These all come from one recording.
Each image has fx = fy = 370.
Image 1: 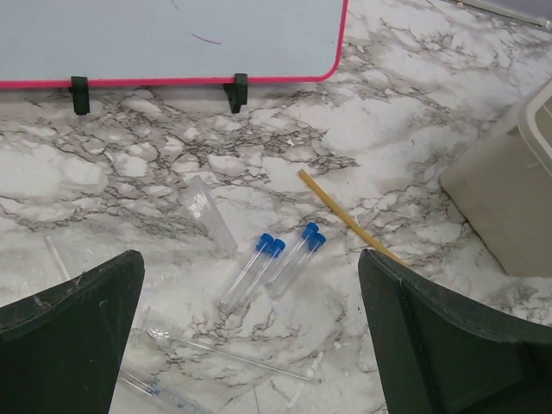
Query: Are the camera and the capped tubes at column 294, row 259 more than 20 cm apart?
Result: Yep
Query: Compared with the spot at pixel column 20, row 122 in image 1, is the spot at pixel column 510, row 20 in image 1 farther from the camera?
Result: Yep
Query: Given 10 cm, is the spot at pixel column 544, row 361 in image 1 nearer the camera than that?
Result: Yep
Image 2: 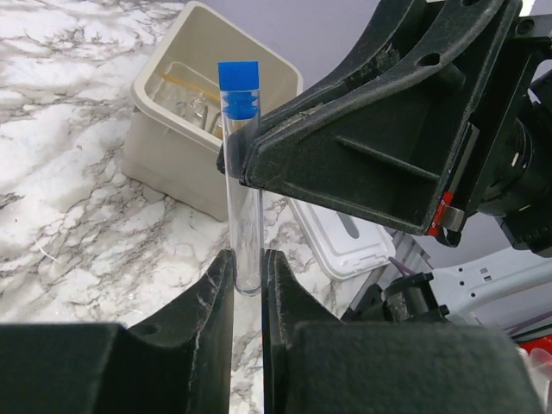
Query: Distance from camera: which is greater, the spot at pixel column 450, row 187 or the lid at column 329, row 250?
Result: lid at column 329, row 250
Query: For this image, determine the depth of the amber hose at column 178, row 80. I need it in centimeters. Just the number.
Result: 61.0
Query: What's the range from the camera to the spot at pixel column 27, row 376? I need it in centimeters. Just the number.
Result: 3.0
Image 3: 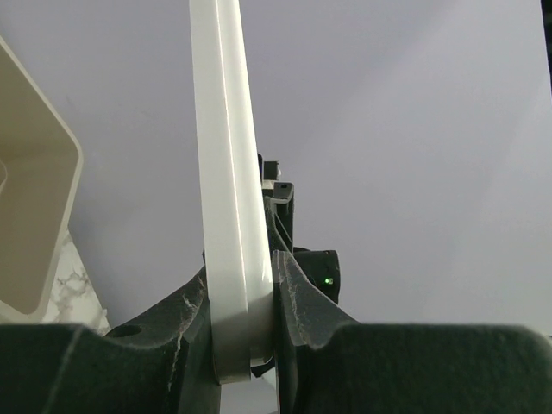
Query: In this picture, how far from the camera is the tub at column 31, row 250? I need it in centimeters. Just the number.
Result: 40.7
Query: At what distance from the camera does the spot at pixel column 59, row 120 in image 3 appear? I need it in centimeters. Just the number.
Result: 48.7
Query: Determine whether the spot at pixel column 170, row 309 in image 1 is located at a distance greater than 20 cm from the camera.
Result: Yep
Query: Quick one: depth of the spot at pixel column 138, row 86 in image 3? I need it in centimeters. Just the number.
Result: 67.5
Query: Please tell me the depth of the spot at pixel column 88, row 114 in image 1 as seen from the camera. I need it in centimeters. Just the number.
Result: 34.8
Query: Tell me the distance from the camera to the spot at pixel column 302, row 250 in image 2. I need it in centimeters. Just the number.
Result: 61.9
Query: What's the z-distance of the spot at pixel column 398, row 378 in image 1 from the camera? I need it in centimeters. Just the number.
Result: 10.7
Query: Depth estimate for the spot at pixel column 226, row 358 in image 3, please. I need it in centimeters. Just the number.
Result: 9.8
